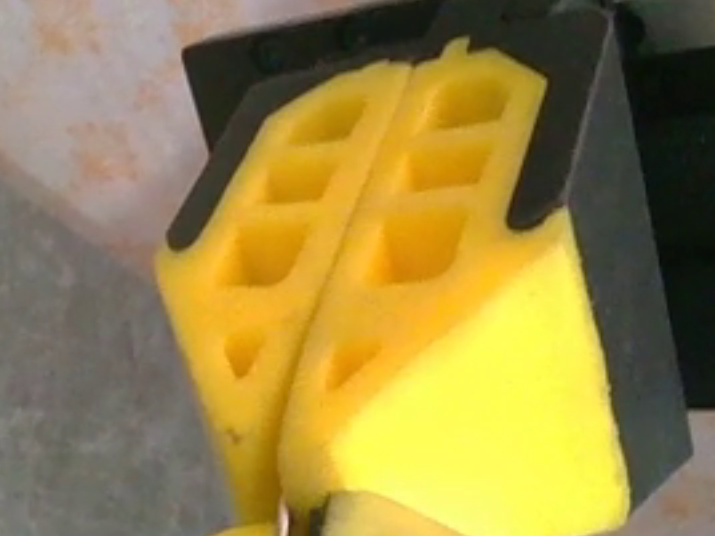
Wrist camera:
Q1. Can you estimate how far pixel [276, 220] is from pixel [454, 500]?
[a] 0.017 metres
[b] 0.004 metres
[c] 0.008 metres
[d] 0.037 metres
A1. d

Q2. Can you estimate how far pixel [164, 134] is from pixel [596, 409]?
[a] 0.298 metres
[b] 0.612 metres
A2. b

Q3. Can you estimate how far pixel [358, 310] is from pixel [444, 236] (metres)?
A3. 0.013 metres.

